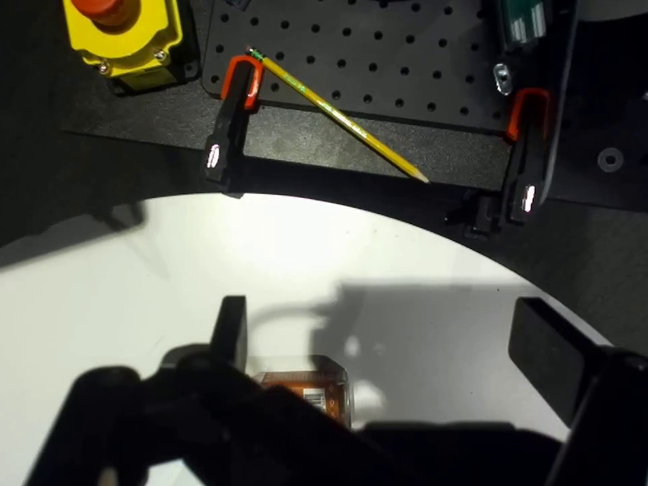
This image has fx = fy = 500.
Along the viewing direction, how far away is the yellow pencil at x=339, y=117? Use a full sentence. Along the camera's viewing axis, the yellow pencil at x=339, y=117 is 38.8 cm out.
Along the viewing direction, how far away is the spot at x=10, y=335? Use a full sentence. Along the camera's viewing axis, the spot at x=10, y=335 is 46.2 cm out.
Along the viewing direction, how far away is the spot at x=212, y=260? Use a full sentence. Along the camera's viewing axis, the spot at x=212, y=260 is 45.2 cm out.
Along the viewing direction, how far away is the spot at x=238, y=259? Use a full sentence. Along the camera's viewing axis, the spot at x=238, y=259 is 45.0 cm out.
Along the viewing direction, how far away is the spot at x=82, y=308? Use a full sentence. Along the camera's viewing axis, the spot at x=82, y=308 is 45.9 cm out.
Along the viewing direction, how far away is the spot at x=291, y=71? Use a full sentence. Along the camera's viewing axis, the spot at x=291, y=71 is 39.1 cm out.
